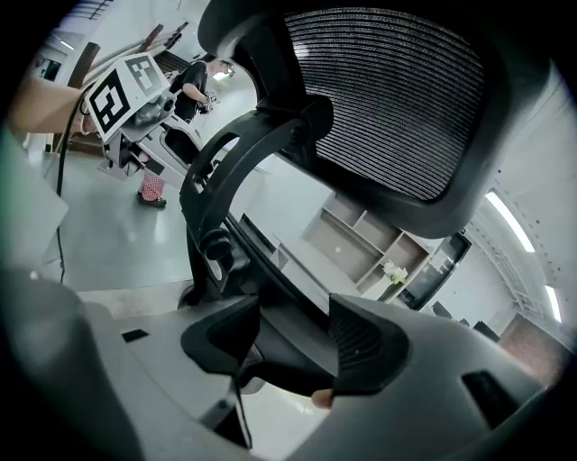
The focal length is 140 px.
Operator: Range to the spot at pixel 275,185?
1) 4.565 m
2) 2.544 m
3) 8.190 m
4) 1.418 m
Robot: 4
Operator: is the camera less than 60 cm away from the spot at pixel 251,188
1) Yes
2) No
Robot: 2
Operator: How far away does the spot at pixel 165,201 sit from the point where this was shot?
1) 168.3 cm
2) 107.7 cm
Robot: 2
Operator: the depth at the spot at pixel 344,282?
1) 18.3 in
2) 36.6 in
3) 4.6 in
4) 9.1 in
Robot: 2
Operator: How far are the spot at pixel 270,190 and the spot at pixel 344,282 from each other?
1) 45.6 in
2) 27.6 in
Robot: 1
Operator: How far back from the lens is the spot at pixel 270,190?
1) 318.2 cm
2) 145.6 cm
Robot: 2
